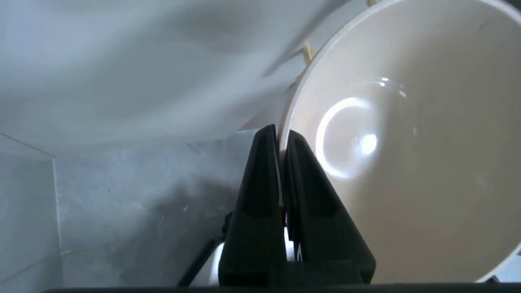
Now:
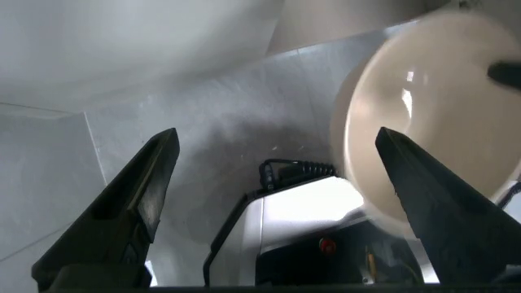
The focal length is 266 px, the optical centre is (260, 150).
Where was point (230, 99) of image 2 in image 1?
[196, 161]
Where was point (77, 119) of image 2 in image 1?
[47, 164]
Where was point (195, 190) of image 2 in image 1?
[152, 241]
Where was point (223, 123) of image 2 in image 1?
[187, 180]
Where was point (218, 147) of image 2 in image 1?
[180, 201]
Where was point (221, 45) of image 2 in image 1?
[212, 123]
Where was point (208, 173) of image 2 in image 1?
[167, 225]
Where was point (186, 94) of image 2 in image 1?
[158, 153]
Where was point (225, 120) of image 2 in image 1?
[189, 178]
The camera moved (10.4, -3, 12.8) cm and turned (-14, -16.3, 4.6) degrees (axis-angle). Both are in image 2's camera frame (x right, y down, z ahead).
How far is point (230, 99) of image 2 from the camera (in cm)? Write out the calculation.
In image 1: (196, 161)
Lens distortion: small
Without the rotation = (196, 161) rotated by (14, 16.3, -4.6) degrees = (271, 98)
Disparity in x = 271 - 230 = 41 px
Pixels from centre = 271 - 260 = 11 px
Depth = (focal length * move right - pixels from centre * move ahead) / disparity = (266 * 10.4 - 11 * 12.8) / 41 = (2766.4 - 140.8) / 41 = 2625.6 / 41 = 64.0 cm
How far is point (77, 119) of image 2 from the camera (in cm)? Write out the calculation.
In image 1: (47, 164)
Lens distortion: small
Without the rotation = (47, 164) rotated by (14, 16.3, -4.6) degrees = (148, 113)
Disparity in x = 148 - 77 = 71 px
Pixels from centre = 148 - 260 = -112 px
Depth = (focal length * move right - pixels from centre * move ahead) / disparity = (266 * 10.4 - (-112) * 12.8) / 71 = (2766.4 - (-1433.6)) / 71 = 4200 / 71 = 59.2 cm
